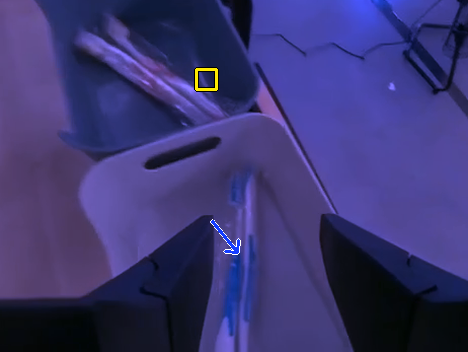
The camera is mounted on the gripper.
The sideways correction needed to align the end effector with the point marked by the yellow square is 5cm to the left.
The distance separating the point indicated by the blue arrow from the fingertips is 15cm.
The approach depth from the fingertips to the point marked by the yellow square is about 24cm.
